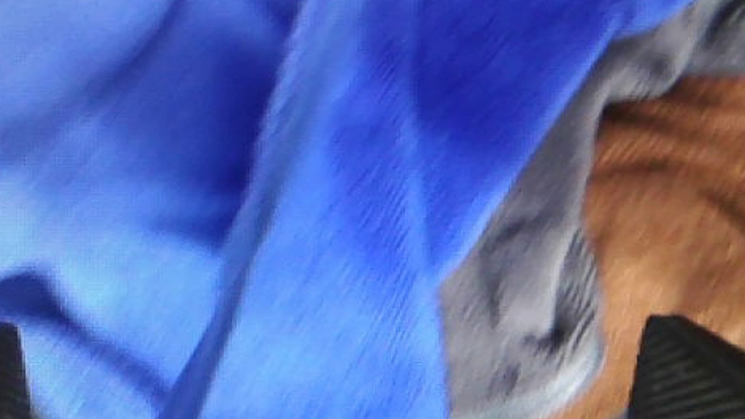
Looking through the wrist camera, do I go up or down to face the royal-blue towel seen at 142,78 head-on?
up
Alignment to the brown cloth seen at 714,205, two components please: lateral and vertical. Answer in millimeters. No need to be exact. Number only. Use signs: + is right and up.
81, 7
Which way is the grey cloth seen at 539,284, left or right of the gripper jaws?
right
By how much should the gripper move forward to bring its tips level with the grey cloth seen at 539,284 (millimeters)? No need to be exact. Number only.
48
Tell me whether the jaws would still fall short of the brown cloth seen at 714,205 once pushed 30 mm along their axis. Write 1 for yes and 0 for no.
1
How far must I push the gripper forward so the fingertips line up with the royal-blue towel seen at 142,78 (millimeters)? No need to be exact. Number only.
54
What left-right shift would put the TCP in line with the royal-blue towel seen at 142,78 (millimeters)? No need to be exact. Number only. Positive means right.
-37
